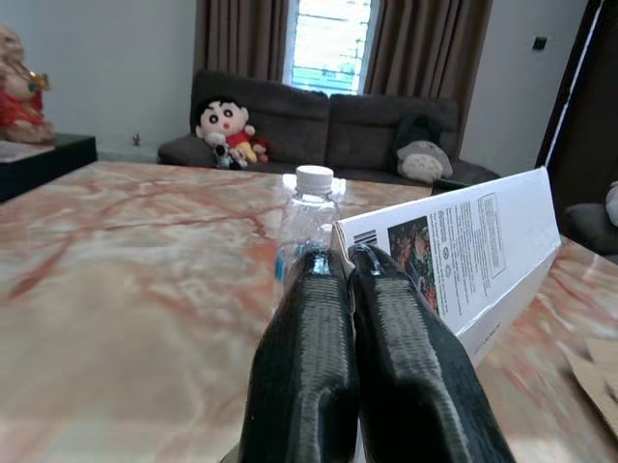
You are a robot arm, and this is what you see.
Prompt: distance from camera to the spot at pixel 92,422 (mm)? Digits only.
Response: 232

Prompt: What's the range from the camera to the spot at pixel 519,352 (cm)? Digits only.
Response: 34.5

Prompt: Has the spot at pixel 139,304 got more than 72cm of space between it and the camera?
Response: No.

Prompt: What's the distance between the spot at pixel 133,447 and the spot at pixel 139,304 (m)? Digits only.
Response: 0.153

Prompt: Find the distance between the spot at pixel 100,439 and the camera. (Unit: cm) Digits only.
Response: 22.3

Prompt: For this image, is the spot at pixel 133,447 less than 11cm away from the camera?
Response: No.

